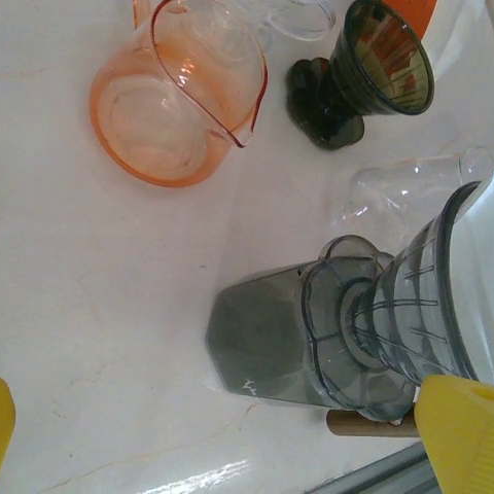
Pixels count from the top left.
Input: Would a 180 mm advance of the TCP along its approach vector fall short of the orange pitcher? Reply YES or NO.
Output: YES.
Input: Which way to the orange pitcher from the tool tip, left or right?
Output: Left.
